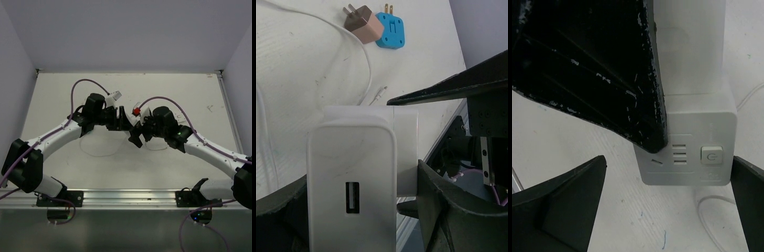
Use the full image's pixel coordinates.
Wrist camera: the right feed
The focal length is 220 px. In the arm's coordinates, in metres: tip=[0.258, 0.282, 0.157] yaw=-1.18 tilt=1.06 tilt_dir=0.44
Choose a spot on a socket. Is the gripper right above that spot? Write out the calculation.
Socket: pixel (689, 146)
Where the gripper would land: (666, 161)
Offset right in the picture: about 0.016 m
Offset up in the picture: about 0.007 m
Picture right, in the arm's axes = (cos(yaw), sin(yaw)) = (cos(-1.18), sin(-1.18)) = (0.381, -0.925)
Picture up, in the arm's axes = (-sin(yaw), cos(yaw)) = (0.925, 0.381)
Move = offset right * picture right + offset up * picture up = 0.016 * (0.381, -0.925) + 0.007 * (0.925, 0.381) = (0.013, -0.012) m
Goal = tip + move = (0.258, 0.282) + (0.013, -0.012) = (0.271, 0.270) m
Length of the move = sqrt(0.013^2 + (-0.012)^2) = 0.018 m
Lined up (within 0.02 m)? 0.018 < 0.02, so yes
